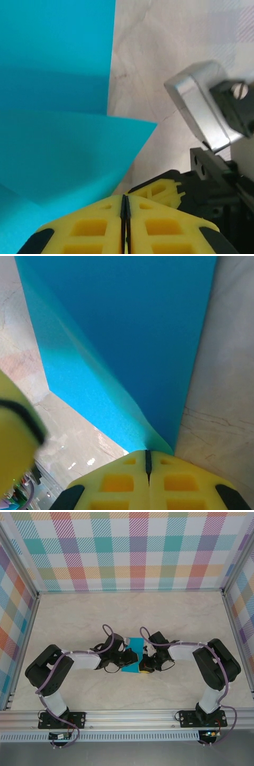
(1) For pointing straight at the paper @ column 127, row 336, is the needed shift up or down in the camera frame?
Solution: Up.
